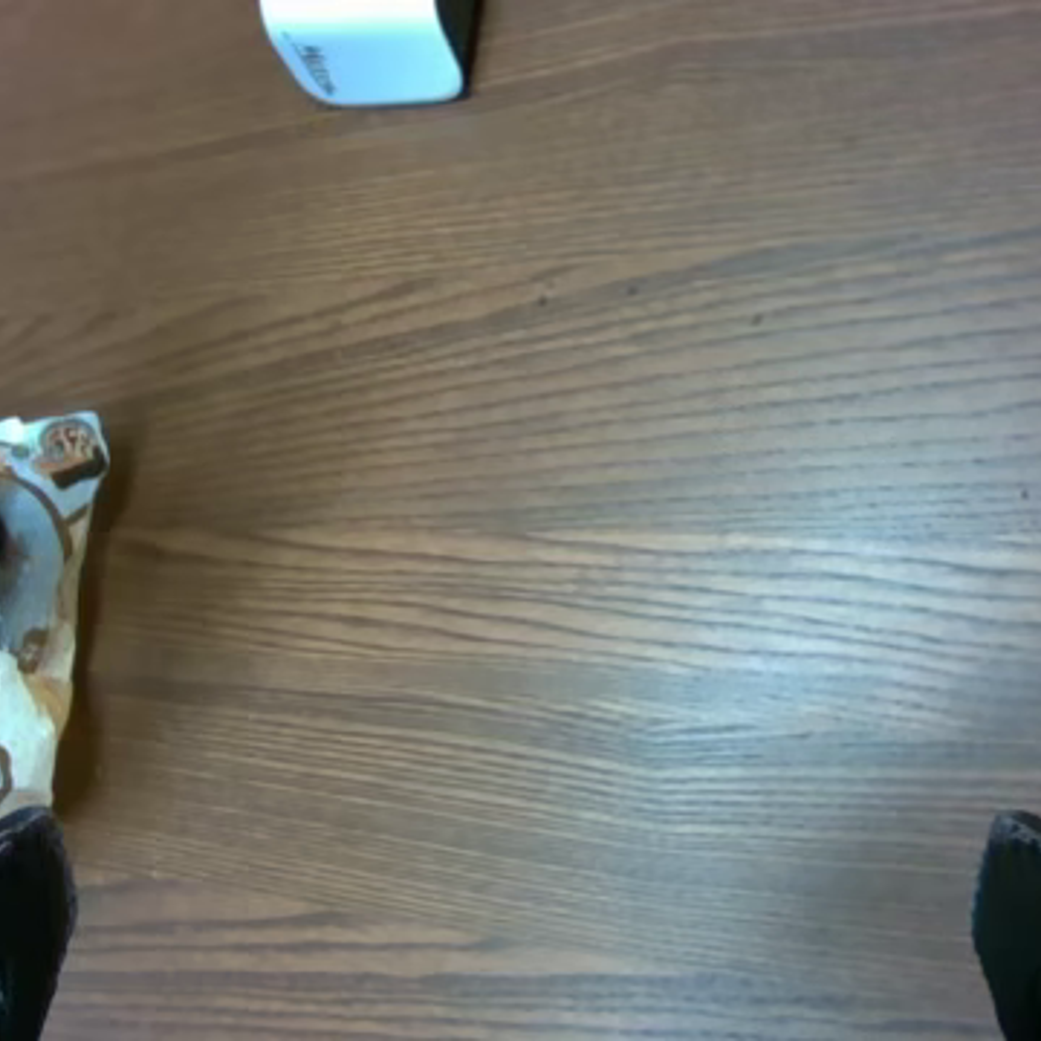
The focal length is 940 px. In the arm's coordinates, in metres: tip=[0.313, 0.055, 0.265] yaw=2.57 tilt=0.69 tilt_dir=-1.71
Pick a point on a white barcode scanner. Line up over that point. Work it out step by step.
White barcode scanner: at (374, 53)
Going straight down, the gripper lands at: (757, 739)
Error right in the picture ≈ -0.156 m
Error up in the picture ≈ 0.303 m
Picture right, in the arm's axes = (cos(yaw), sin(yaw)) = (cos(2.57), sin(2.57)) = (-0.841, 0.541)
Picture up, in the arm's axes = (-sin(yaw), cos(yaw)) = (-0.541, -0.841)
Move = error right · picture right + error up · picture up = -0.156 · (-0.841, 0.541) + 0.303 · (-0.541, -0.841) = (-0.033, -0.339) m
Target = tip + move = (0.313, 0.055) + (-0.033, -0.339) = (0.280, -0.284) m
Length of the move = √((-0.033)² + (-0.339)²) = 0.341 m
Already lined up (within 0.02 m)? 0.341 ≥ 0.02, so no
